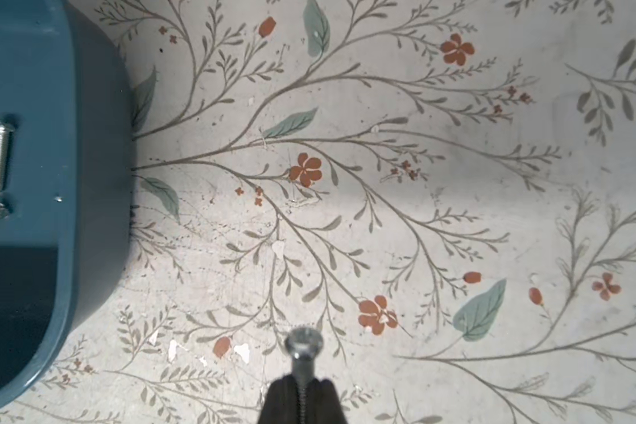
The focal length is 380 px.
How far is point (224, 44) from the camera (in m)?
0.195
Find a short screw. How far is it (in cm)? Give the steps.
Position in the image: (2, 126)
Opposite edges: (0, 191), (4, 121)
Size in the image = √((4 − 0)² + (191 − 121)²) = 70 px
Real size ≈ 3.4 cm
Distance = focal length × real size ÷ size in the image = 380 × 3.4 ÷ 70 = 18.5 cm
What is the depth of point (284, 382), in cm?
8.8
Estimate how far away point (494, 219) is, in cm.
18.9
